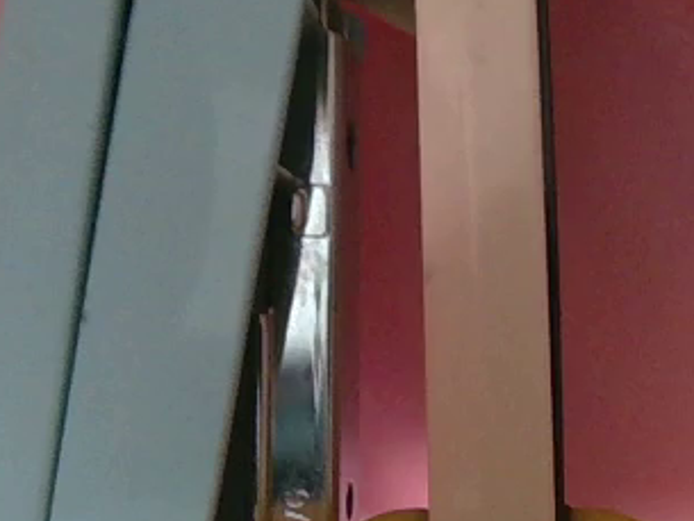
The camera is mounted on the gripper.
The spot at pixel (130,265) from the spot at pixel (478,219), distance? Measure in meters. Straight line: 0.034 m.
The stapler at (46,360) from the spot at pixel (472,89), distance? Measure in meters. Straight line: 0.048 m.
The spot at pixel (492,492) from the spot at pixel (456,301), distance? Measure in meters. Straight line: 0.017 m.
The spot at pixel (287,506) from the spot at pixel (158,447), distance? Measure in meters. Straight line: 0.015 m.
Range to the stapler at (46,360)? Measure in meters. That's 0.091 m.
